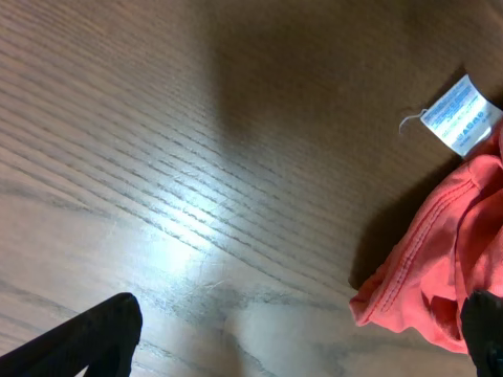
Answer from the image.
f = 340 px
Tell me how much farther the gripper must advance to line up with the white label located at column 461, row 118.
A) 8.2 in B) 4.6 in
B
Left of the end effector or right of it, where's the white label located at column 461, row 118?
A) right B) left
A
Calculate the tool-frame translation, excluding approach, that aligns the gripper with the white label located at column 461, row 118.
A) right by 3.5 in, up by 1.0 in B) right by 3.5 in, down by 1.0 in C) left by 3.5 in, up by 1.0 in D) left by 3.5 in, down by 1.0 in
A
